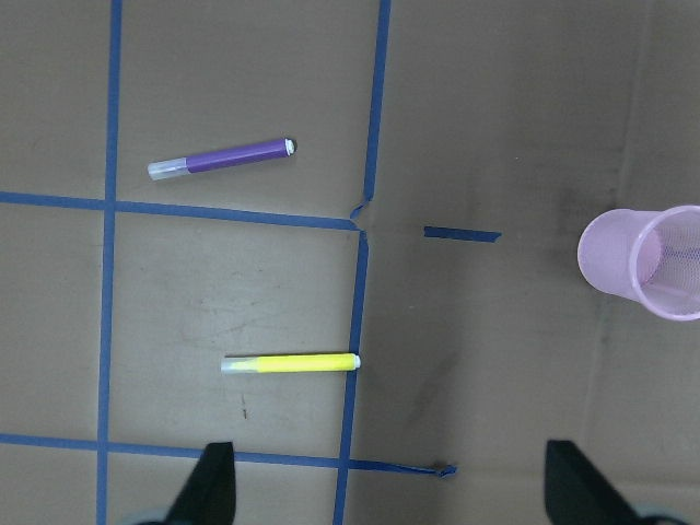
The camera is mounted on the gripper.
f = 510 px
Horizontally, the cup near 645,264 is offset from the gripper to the right.
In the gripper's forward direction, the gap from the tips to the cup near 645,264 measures 31.8 centimetres.
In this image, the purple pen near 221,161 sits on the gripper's left.
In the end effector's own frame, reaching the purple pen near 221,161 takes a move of 13.2 centimetres to the left, 11.9 centimetres up and 31.5 centimetres forward.
